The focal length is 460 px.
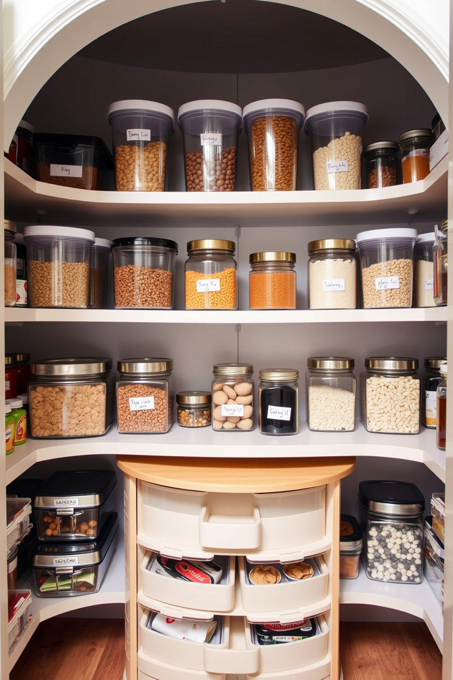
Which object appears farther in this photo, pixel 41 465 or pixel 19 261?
pixel 41 465

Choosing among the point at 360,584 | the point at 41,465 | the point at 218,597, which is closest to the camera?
the point at 218,597

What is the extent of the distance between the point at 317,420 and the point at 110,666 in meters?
1.11

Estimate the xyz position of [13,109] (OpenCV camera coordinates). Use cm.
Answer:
(-51, -55, 109)

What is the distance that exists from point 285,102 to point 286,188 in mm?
253

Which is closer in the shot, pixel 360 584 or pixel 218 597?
pixel 218 597

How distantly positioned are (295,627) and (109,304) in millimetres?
1237

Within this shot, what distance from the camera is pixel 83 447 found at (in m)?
1.43

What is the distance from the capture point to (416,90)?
5.68 ft

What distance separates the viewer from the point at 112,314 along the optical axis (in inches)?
55.7

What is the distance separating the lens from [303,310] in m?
1.44

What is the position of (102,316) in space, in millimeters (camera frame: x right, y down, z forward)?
(-382, -74, 1413)

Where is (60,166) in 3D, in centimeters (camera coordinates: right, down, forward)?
(-53, -55, 146)

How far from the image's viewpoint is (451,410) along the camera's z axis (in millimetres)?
856

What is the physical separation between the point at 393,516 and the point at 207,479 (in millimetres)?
670

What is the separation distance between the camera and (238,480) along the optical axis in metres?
1.34

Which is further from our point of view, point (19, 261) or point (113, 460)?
point (113, 460)

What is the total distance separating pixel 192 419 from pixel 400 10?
127 centimetres

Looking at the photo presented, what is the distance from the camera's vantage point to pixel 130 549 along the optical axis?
1.39 m

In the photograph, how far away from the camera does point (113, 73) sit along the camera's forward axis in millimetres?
1781

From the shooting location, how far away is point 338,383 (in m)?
1.52

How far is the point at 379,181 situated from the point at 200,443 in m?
1.01

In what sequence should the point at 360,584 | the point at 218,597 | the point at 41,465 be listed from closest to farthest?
1. the point at 218,597
2. the point at 360,584
3. the point at 41,465
